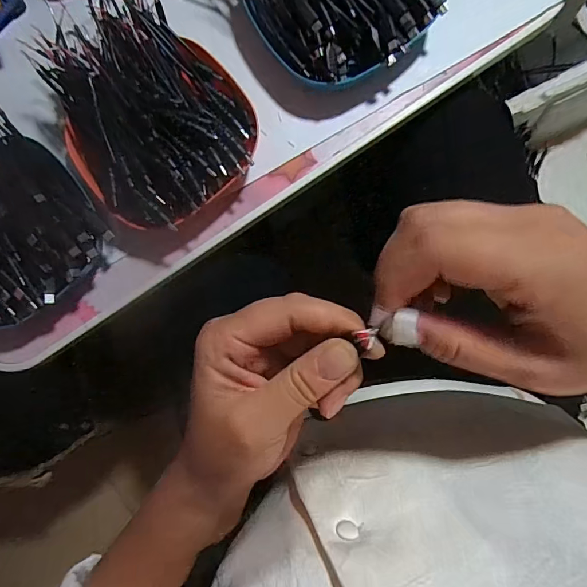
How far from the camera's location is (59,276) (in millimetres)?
331

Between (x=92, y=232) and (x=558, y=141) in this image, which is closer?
(x=92, y=232)

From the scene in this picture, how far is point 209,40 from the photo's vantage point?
37.6cm

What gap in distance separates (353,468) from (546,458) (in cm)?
9.6

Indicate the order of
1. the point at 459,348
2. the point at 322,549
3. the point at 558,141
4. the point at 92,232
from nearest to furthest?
the point at 459,348 → the point at 322,549 → the point at 92,232 → the point at 558,141

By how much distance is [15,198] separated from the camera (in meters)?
0.33

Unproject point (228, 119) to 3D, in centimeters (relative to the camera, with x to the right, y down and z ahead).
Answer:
(-5.0, -13.2, 33.4)

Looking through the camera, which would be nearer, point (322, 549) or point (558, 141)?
point (322, 549)

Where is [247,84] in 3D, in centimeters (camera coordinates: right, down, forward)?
(-3.9, -17.5, 37.1)

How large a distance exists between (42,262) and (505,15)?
40.7 centimetres

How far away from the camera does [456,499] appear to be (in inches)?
8.44

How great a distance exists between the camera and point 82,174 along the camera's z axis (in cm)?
34.5

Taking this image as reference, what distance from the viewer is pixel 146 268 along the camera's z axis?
364 millimetres

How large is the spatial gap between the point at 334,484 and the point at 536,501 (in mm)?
95

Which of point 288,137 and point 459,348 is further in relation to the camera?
point 288,137

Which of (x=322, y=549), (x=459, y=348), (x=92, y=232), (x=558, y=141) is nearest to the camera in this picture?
(x=459, y=348)

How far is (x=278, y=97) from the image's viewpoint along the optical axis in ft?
1.26

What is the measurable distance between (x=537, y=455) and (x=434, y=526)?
6.5 centimetres

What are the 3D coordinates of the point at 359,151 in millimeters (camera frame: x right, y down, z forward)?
(53, -116, 367)

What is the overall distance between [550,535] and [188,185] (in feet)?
0.96

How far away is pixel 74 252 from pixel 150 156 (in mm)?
94

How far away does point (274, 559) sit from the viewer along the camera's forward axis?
8.33 inches

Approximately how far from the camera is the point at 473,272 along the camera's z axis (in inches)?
6.26
